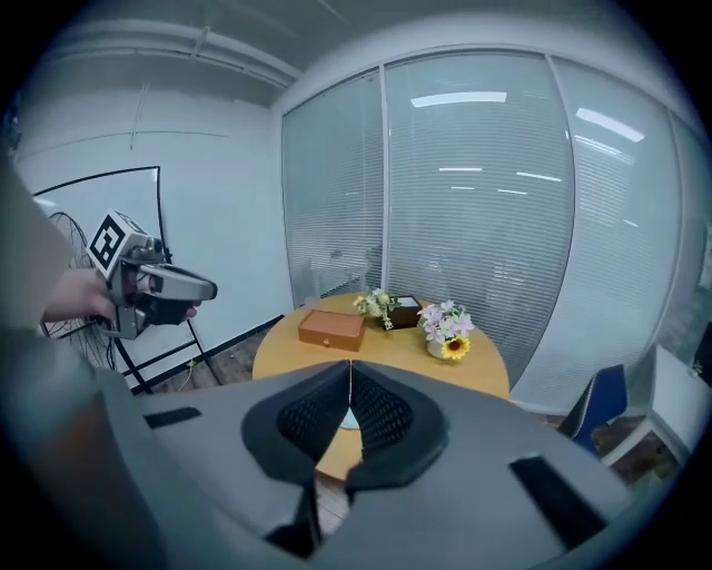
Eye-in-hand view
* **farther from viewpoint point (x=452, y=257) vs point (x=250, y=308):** Point (x=250, y=308).
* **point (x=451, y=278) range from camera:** 0.954 metres.
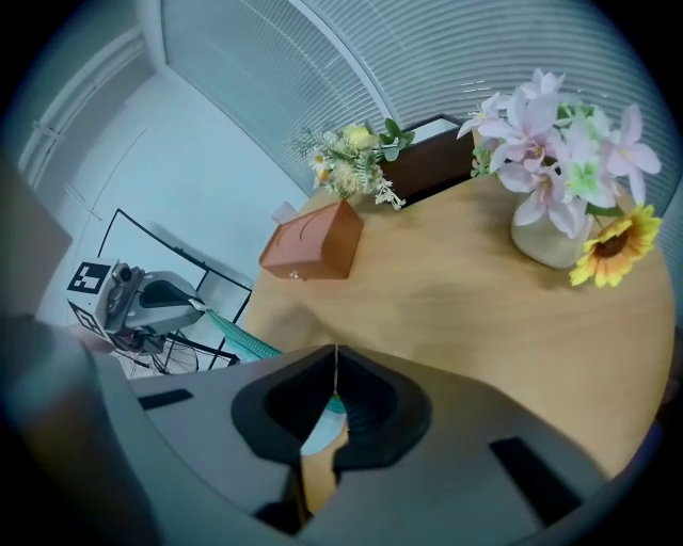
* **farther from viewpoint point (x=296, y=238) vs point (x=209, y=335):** Point (x=209, y=335).
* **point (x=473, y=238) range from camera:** 0.210 metres.
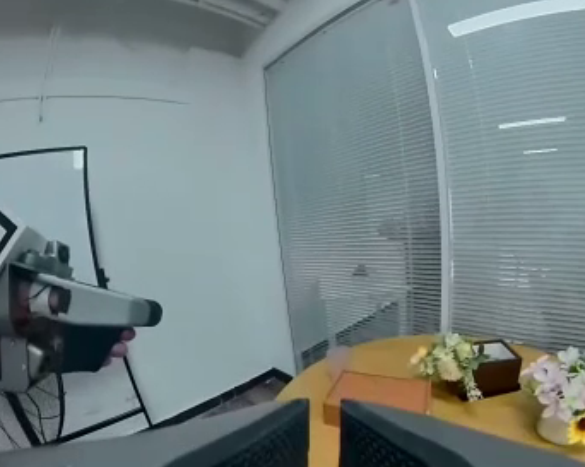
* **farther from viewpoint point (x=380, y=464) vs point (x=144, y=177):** Point (x=144, y=177).
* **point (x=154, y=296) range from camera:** 1.437 metres.
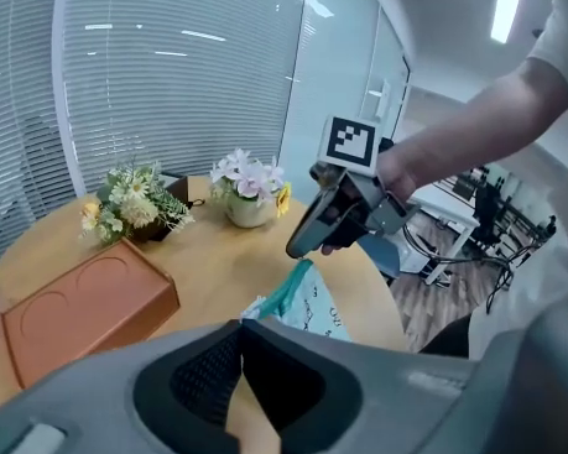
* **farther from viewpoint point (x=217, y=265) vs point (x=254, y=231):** Point (x=254, y=231).
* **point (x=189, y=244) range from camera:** 0.403 metres.
